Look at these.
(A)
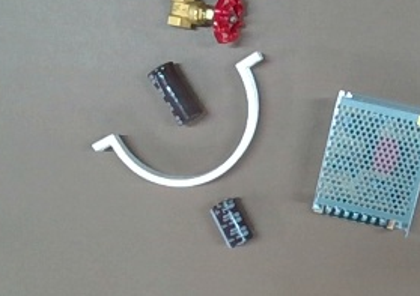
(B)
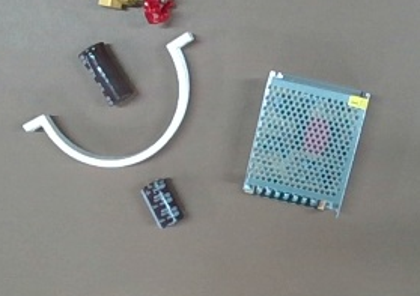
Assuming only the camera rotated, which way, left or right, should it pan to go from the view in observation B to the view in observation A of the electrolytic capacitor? left
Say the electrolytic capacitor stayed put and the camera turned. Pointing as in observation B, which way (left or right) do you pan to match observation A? left
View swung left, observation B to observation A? yes
